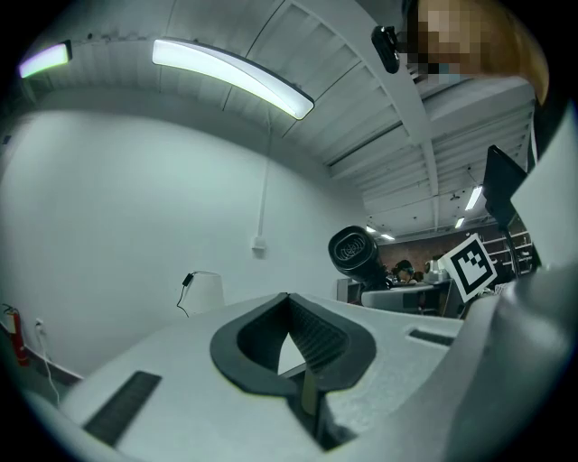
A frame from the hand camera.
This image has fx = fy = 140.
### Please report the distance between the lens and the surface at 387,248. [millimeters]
6272

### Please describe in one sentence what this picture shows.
The picture shows a wide-angle view of an indoor workspace with a dark gripper in the foreground, a pale work surface, a plain white wall, bright ceiling lights, and a black-and-white square marker on the right.

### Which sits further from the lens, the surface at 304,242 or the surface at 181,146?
surface at 304,242

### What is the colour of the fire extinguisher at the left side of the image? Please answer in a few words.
It is red.

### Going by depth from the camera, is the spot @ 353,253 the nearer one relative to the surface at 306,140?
Yep

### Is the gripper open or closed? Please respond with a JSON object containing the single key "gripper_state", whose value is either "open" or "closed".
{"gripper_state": "open"}

